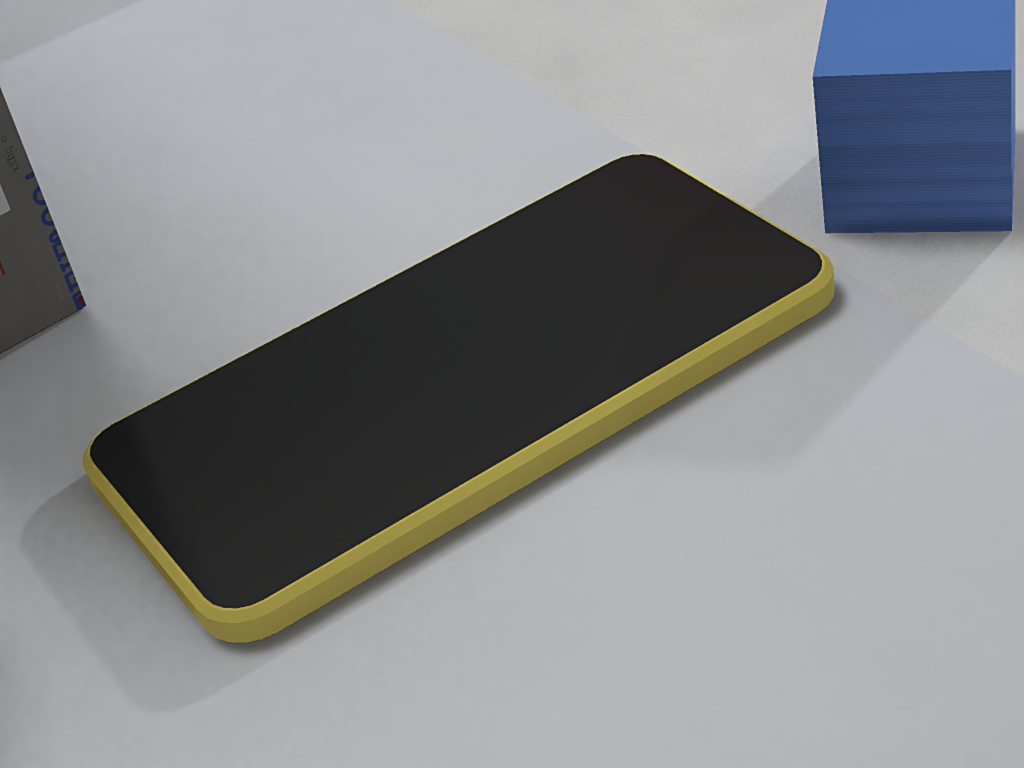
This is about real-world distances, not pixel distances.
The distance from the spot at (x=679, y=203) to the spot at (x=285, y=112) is twelve centimetres.
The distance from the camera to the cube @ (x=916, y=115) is thirty-seven centimetres.
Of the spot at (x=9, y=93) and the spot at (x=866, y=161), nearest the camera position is the spot at (x=866, y=161).
